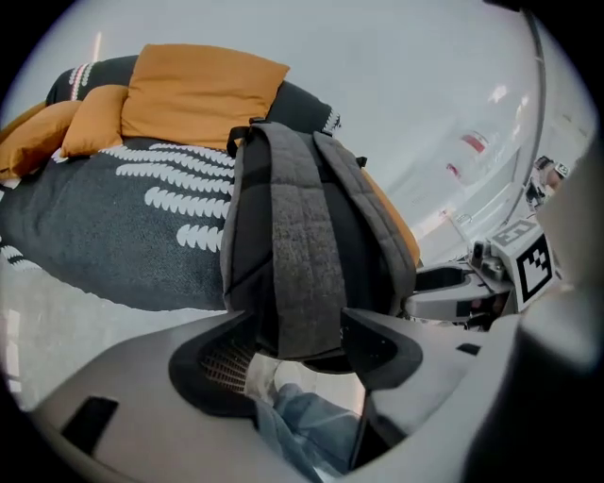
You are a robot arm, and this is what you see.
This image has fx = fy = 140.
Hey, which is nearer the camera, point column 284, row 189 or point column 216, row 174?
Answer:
Point column 284, row 189.
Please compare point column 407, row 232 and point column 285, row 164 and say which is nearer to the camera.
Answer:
Point column 285, row 164.
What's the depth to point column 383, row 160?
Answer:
Around 74.5 cm.
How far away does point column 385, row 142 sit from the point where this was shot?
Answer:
Around 64.7 cm.
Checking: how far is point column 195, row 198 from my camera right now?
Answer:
Around 23.5 cm.
